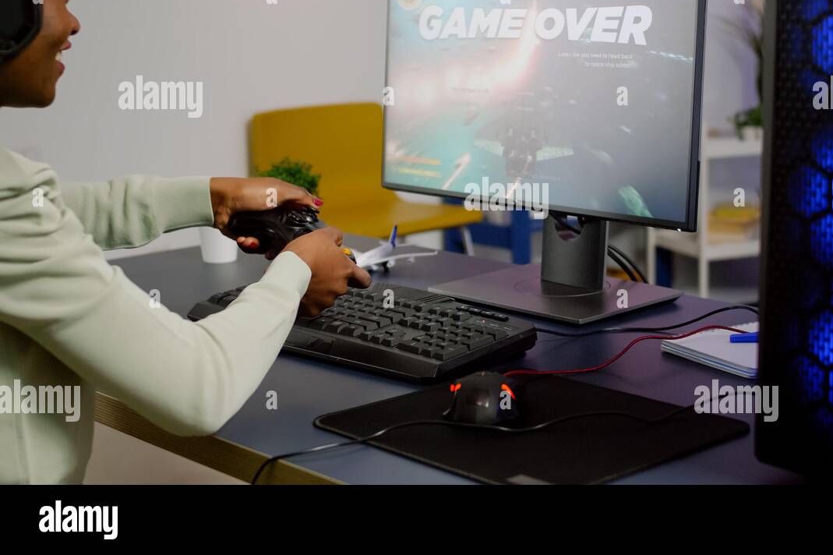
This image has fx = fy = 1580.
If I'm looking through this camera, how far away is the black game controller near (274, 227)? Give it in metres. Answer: ~1.87 metres
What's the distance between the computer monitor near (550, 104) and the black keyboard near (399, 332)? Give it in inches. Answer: ~16 inches
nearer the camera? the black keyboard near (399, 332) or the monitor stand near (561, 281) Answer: The black keyboard
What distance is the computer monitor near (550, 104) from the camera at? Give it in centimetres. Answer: ~204 centimetres
